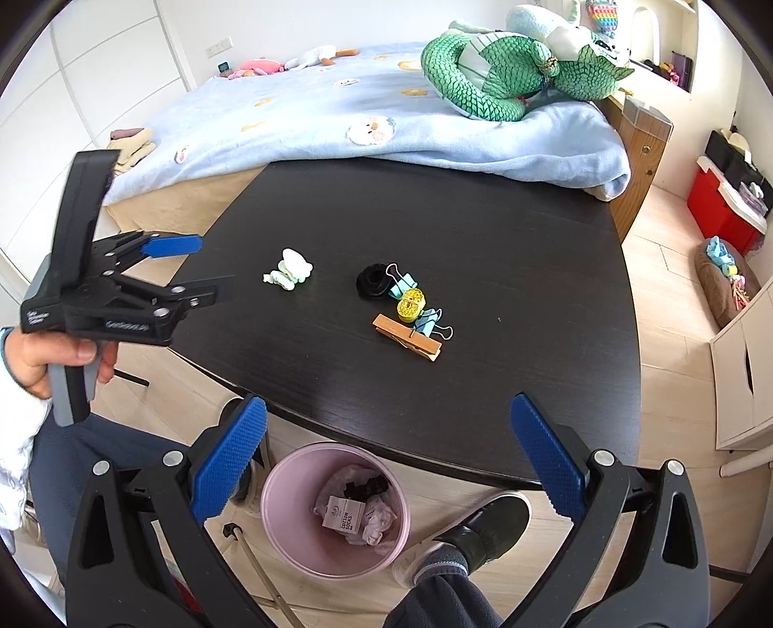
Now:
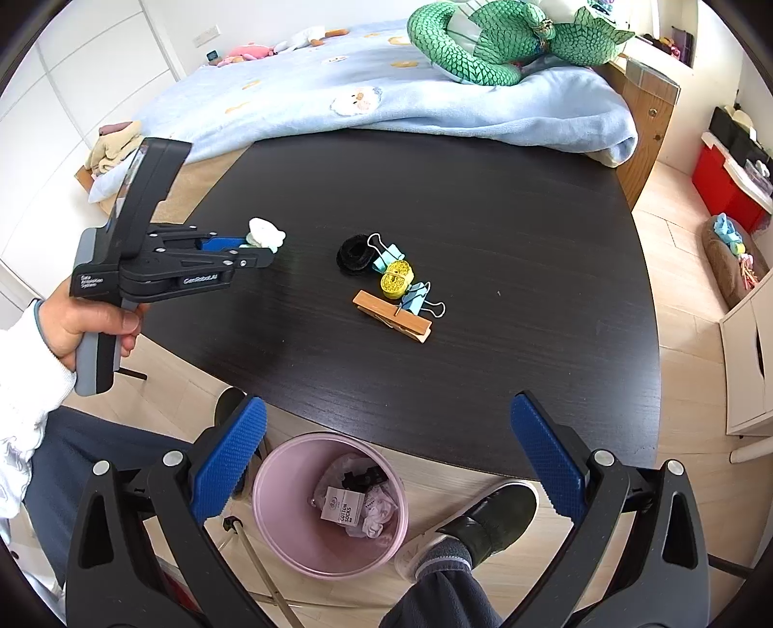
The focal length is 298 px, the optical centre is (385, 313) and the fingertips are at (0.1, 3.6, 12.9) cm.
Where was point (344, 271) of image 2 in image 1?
[363, 296]
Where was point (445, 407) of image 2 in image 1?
[452, 417]
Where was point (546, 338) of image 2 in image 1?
[541, 360]
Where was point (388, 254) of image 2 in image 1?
[403, 282]
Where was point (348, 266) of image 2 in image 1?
[367, 292]
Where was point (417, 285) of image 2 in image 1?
[429, 311]
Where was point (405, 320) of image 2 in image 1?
[418, 341]
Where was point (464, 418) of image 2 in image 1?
[469, 425]
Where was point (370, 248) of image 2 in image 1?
[387, 276]
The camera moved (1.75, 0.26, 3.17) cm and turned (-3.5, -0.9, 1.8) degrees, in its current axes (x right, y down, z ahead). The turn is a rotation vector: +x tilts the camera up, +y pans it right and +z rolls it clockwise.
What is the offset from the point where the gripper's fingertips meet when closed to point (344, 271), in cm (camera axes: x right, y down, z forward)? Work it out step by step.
Match in image 1: (363, 296)
Lens distortion: small
Without the rotation = (363, 296) rotated by (3.5, 0.9, -1.8) degrees = (367, 278)
Parallax in x = 367 − 344 = 23 px
Pixels from centre = 367 − 385 = -18 px
Depth = (focal length × move right − pixels from centre × move ahead) / parallax = (298 × 1.75 − (-18) × 3.17) / 23 = (521.5 − (-57.06)) / 23 = 578.56 / 23 = 25.2 cm
Right of the camera = (x − centre x) × depth / focal length = (344 − 385) × 25.2 / 298 = -3.5 cm
Down from the camera = (y − centre y) × depth / focal length = (271 − 313) × 25.2 / 298 = -3.6 cm
From the fingertips = (right, down, depth) − fingertips = (-3.5, -3.6, 25.2) − (0.1, 3.6, 12.9) = (-3.6, -7.2, 12.3) cm
Between the fingers? no
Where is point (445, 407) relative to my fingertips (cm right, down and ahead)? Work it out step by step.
Match in image 1: (452, 417)
Lens distortion: too large to triangulate
Depth ≈ 18.8 cm
Right of the camera ≈ 4.0 cm
Down from the camera ≈ 6.3 cm
From the fingertips = (right, down, depth) − fingertips = (4.0, 6.3, 18.8) − (0.1, 3.6, 12.9) = (3.9, 2.7, 5.9) cm
Between the fingers? no
